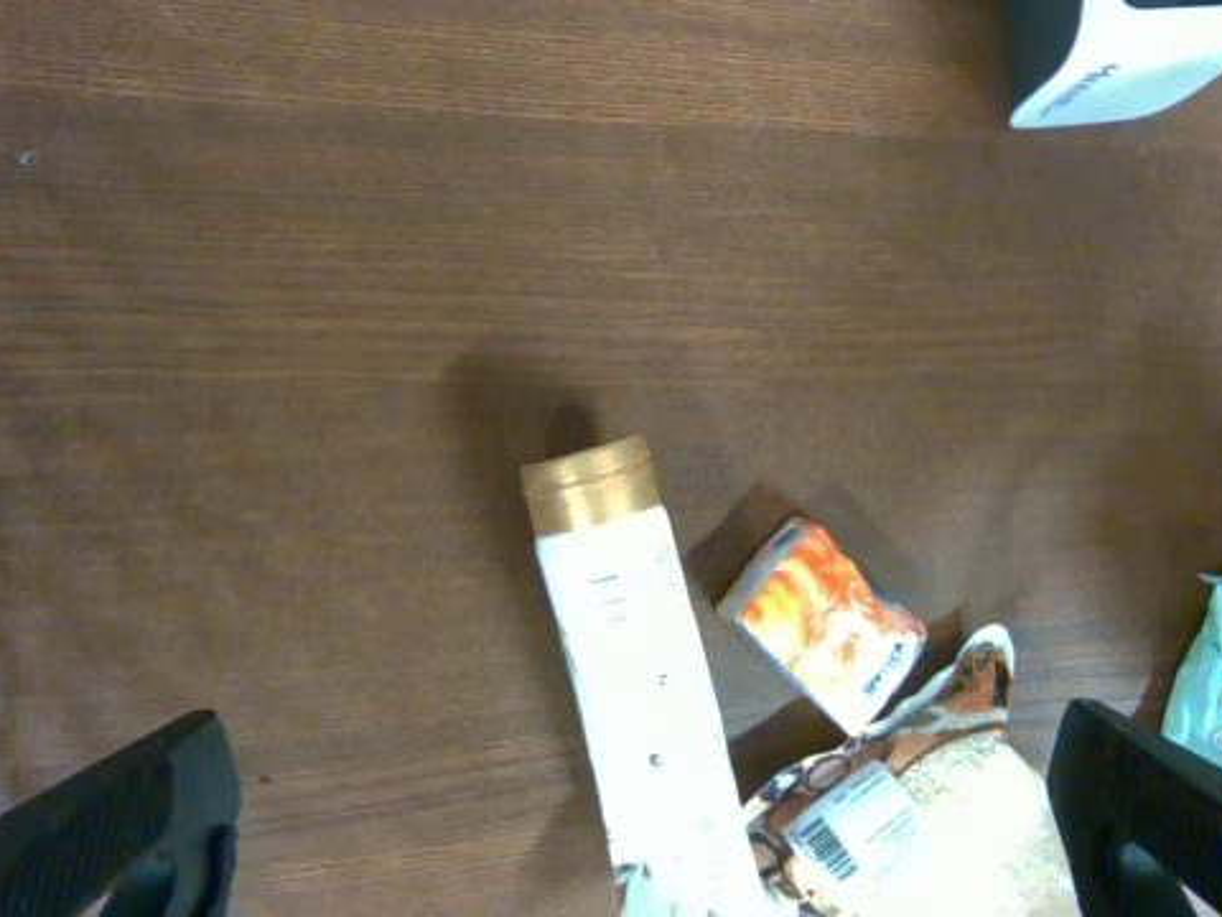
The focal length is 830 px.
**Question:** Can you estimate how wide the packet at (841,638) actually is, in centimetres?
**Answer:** Close to 4.9 cm.

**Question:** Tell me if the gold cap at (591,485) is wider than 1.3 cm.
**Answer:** yes

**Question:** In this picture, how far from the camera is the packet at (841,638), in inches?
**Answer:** About 12.8 in.

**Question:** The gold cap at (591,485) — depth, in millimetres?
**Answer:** Close to 284 mm.

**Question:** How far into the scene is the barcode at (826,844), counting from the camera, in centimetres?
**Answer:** Roughly 32.0 cm.

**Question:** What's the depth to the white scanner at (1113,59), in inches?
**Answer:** About 12.5 in.

